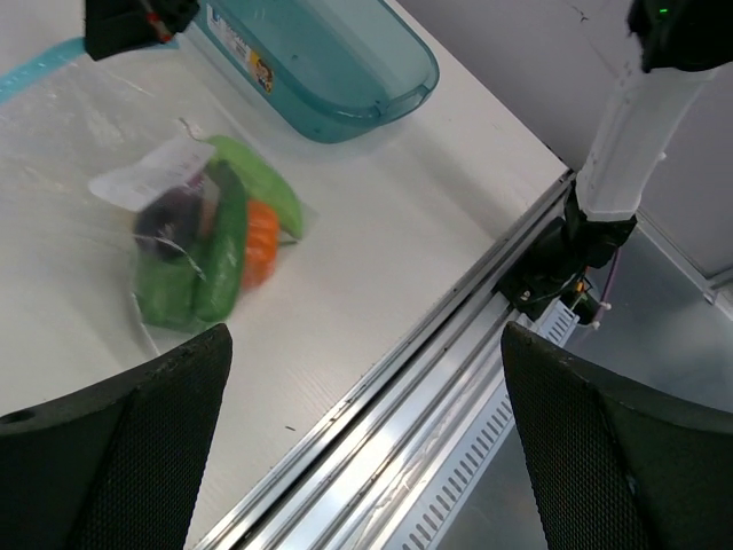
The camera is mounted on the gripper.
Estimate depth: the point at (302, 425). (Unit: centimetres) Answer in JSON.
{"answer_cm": 41.3}

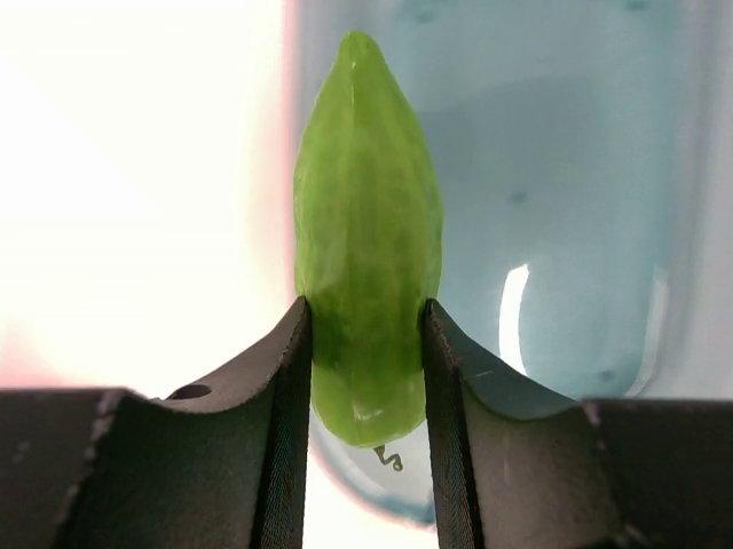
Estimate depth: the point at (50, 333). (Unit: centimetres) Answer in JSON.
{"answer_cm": 38.2}

